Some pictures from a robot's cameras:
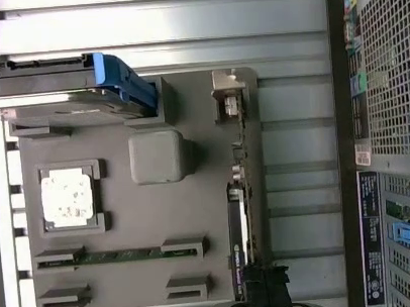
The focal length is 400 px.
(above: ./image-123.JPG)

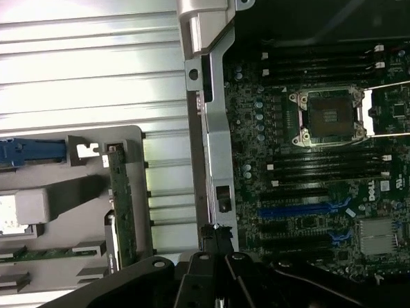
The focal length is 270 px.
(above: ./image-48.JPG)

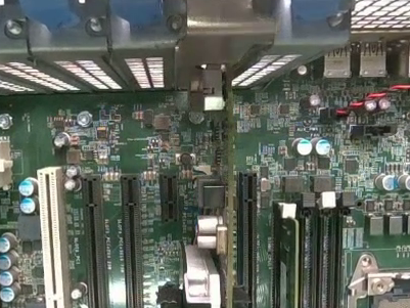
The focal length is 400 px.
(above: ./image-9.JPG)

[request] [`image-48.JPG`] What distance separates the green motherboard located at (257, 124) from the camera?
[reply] ~0.350 m
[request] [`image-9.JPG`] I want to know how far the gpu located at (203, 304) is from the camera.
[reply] ~0.122 m
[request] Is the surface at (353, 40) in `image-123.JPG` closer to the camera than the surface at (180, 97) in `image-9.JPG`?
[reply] nope
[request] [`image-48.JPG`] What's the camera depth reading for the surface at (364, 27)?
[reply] ~0.310 m
